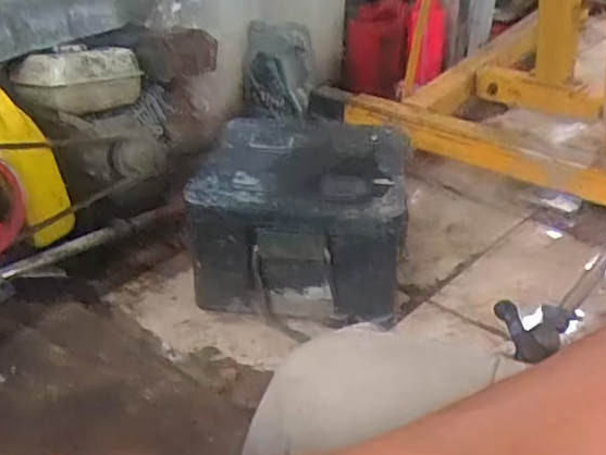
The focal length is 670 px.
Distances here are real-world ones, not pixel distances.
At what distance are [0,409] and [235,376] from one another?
13.97 inches

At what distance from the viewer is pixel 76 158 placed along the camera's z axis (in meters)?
1.177

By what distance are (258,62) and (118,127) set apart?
1.948 ft

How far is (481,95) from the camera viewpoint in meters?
1.868

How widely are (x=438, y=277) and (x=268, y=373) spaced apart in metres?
0.445

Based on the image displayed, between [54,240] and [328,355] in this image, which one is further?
[54,240]

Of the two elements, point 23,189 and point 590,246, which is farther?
point 590,246

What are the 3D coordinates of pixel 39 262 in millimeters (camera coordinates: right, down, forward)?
(-454, 61, 1132)

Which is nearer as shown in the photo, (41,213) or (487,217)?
(41,213)

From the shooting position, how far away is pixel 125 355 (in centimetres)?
107.2

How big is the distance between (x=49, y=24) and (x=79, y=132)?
19.6 centimetres

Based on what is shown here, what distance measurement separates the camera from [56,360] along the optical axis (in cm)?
104.3

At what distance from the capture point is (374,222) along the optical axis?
3.600 feet

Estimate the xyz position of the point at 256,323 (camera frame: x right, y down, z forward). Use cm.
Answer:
(-8.4, 17.2, 119.1)

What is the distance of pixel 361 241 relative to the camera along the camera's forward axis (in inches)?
44.14

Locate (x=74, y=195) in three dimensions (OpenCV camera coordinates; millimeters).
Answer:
(-416, -58, 1197)

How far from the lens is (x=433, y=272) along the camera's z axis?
135.2 cm

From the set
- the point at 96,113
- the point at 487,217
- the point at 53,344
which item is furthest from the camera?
the point at 487,217

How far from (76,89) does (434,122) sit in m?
0.796

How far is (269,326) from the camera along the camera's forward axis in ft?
3.892

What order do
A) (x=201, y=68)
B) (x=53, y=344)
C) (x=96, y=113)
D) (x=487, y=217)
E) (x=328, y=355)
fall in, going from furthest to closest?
(x=487, y=217)
(x=201, y=68)
(x=96, y=113)
(x=53, y=344)
(x=328, y=355)

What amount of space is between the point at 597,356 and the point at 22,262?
993 millimetres

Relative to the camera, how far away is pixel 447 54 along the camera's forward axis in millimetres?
2105
